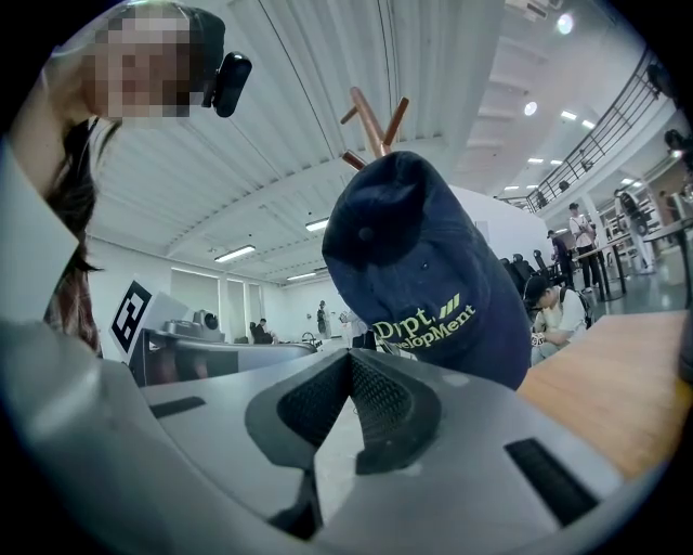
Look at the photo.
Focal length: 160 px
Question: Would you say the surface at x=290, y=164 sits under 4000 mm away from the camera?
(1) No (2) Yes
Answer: 2

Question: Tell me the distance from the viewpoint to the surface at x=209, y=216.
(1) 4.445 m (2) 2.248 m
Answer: 2

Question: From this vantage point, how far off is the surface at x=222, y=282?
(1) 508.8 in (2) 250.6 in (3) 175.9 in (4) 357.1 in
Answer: 3

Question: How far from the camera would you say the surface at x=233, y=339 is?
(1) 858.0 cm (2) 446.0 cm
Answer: 2

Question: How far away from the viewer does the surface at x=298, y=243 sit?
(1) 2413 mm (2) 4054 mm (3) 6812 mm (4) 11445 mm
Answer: 2

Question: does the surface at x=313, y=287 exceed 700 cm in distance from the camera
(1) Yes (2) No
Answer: 2

